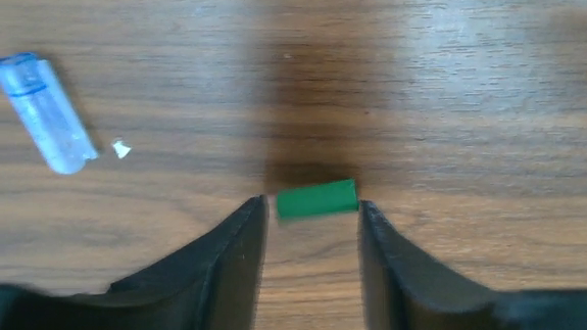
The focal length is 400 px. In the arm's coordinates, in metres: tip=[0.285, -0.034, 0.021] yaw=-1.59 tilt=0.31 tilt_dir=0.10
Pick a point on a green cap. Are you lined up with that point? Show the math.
Green cap: pixel (330, 198)
Where the gripper would land: (311, 206)
Offset right in the image ≈ 0.007 m
Offset up in the image ≈ 0.003 m
Image right, in the arm's axes = (cos(yaw), sin(yaw)) = (cos(-1.59), sin(-1.59)) = (-0.019, -1.000)
Image up, in the arm's axes = (-sin(yaw), cos(yaw)) = (1.000, -0.019)
Move = offset right × image right + offset up × image up = 0.007 × (-0.019, -1.000) + 0.003 × (1.000, -0.019) = (0.003, -0.007) m
Goal = tip + move = (0.285, -0.034) + (0.003, -0.007) = (0.288, -0.041) m
Distance to move = √(0.003² + (-0.007)²) = 0.008 m
Lined up (within 0.02 m)? 0.008 < 0.02, so yes
